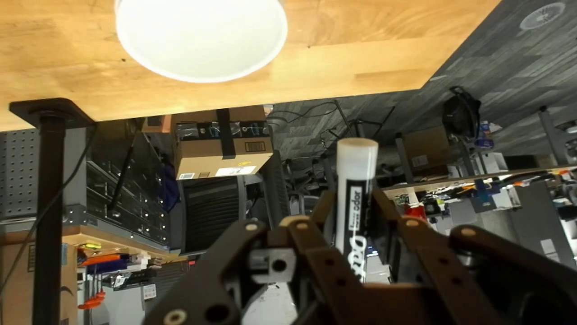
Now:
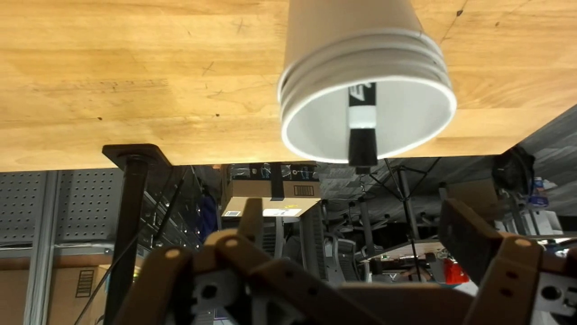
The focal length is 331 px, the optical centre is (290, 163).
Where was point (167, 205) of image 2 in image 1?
[119, 174]
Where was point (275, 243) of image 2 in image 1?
[238, 204]
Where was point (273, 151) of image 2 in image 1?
[197, 99]
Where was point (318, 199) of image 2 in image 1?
[270, 154]
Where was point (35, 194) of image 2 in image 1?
out of view
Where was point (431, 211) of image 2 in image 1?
[390, 162]
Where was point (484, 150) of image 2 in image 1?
[404, 86]
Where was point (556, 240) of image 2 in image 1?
[500, 177]
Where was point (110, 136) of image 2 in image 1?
[13, 91]
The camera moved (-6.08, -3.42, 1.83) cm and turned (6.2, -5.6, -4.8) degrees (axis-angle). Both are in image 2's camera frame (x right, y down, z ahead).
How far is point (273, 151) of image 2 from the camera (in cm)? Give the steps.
In image 1: (197, 99)
Lens distortion: small
Corrected for the turn = (197, 99) rotated by (-6.2, 5.6, 4.8) degrees = (236, 131)
Disparity in x = 236 − 273 = -37 px
Pixels from centre = 236 − 290 = -54 px
Depth = (focal length × move right − pixels from centre × move ahead) ÷ disparity = (331 × (-6.08) − (-54) × 1.83) ÷ (-37) = (-2012.48 − (-98.82)) ÷ (-37) = -1913.66 ÷ (-37) = 51.7 cm
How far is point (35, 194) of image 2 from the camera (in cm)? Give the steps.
In image 1: out of view, so can't triangulate
Depth by eye ≈ 106.2 cm
